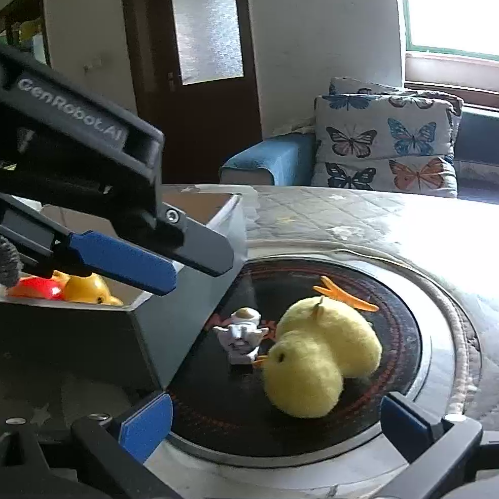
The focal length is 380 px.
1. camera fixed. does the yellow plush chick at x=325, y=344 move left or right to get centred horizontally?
left
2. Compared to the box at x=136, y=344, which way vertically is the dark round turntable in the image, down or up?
down
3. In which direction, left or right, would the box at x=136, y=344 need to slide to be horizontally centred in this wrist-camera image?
right
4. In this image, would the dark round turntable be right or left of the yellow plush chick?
left
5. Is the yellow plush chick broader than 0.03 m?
Yes.
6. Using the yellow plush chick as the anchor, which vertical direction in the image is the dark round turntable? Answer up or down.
down
